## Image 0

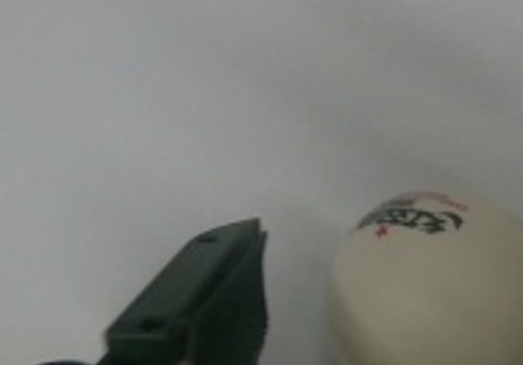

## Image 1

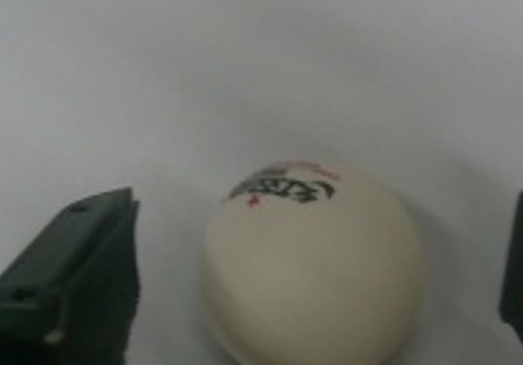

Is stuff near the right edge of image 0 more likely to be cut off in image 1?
no
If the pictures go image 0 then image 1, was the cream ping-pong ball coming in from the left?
no
